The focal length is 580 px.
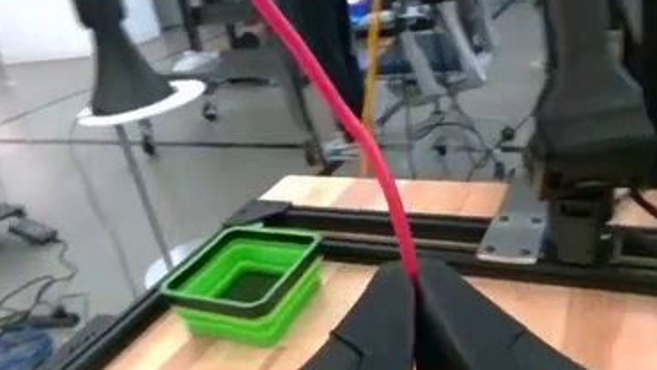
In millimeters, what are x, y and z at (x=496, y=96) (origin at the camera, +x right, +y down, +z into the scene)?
(880, -461, 2942)

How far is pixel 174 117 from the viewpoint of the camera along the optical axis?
3.898m

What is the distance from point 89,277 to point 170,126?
66.00 inches

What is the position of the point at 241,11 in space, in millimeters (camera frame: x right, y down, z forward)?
(-493, -999, 3342)

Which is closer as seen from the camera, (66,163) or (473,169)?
(473,169)

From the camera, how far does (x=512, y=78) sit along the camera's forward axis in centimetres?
315.2

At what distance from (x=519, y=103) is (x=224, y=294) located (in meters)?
2.537

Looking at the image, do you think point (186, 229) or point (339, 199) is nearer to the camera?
point (339, 199)

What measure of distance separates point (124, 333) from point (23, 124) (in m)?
4.189

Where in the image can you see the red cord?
(307, 57)

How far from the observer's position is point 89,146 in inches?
144.93

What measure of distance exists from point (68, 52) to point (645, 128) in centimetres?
550.6

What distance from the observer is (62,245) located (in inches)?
97.72

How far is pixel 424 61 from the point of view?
2.161 meters

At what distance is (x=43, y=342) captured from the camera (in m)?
1.859

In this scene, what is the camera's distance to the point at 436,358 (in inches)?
3.17

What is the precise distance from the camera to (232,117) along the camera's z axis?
11.970 feet

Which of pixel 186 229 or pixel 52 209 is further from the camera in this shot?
pixel 52 209
